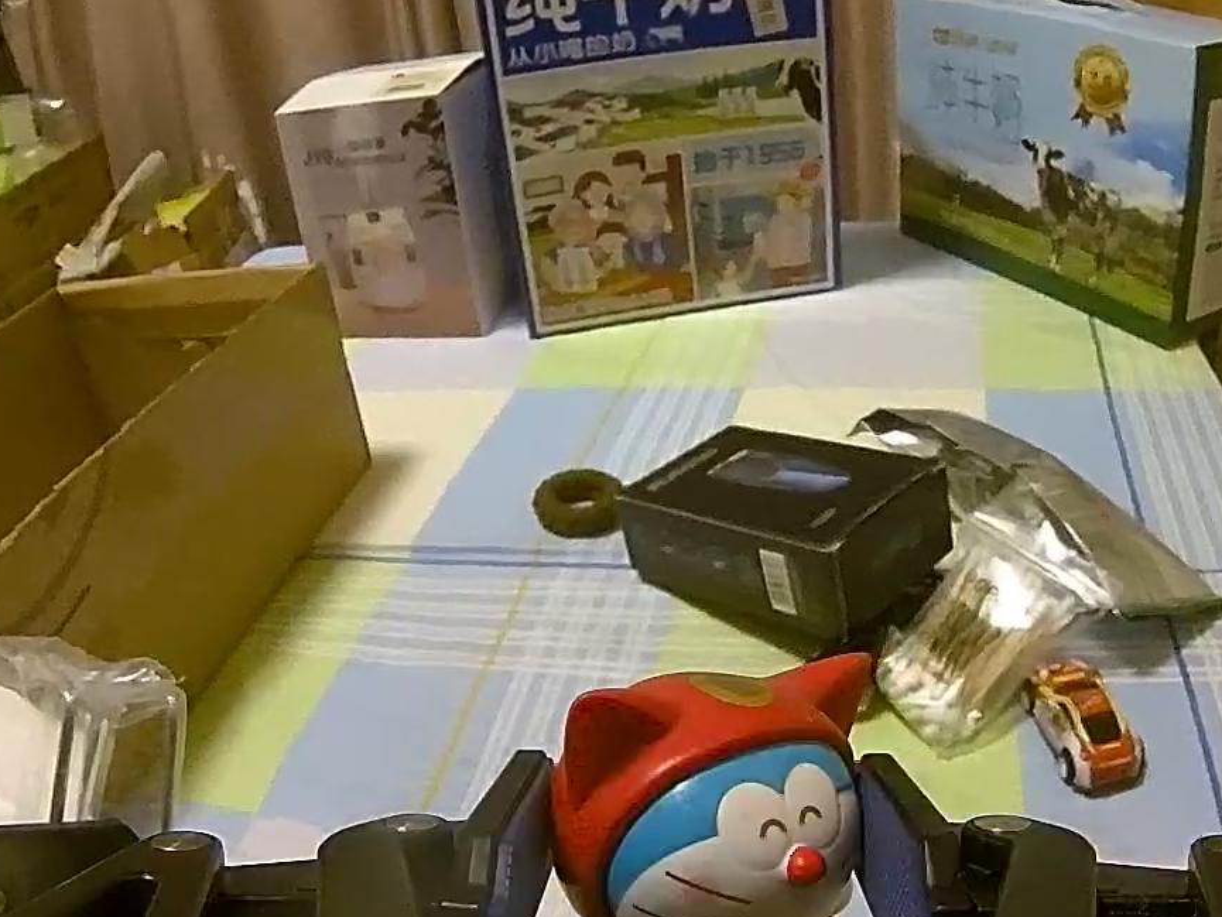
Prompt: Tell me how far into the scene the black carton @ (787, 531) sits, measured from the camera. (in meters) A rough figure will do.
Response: 0.41 meters

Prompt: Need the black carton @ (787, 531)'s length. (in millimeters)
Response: 142 millimeters

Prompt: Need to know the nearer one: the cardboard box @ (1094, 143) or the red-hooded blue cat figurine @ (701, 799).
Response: the red-hooded blue cat figurine

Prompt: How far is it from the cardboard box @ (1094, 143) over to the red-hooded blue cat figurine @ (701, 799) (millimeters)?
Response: 629 millimeters

